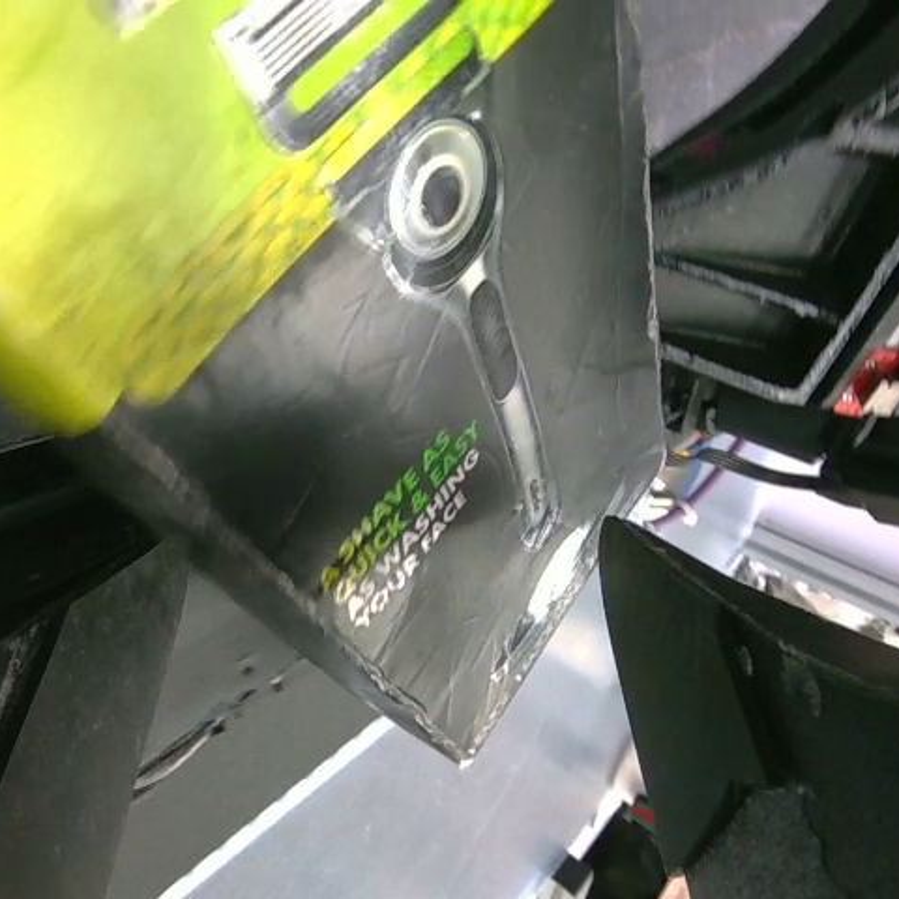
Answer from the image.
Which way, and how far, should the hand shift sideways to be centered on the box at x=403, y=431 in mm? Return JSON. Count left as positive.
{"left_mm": -3}

